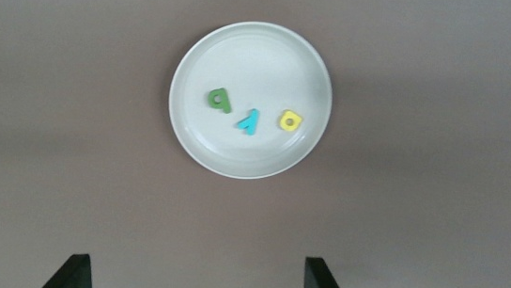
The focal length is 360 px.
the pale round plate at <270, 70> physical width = 7.8 in.
